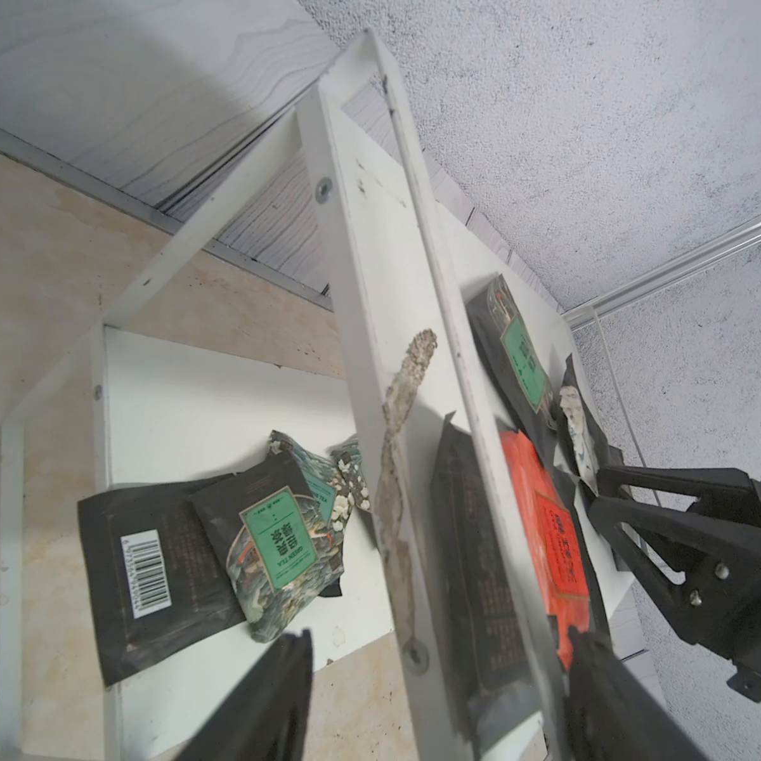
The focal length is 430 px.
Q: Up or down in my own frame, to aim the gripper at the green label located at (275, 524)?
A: Down.
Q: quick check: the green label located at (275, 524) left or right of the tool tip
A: Left.
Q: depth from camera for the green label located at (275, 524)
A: Approximately 256 mm.
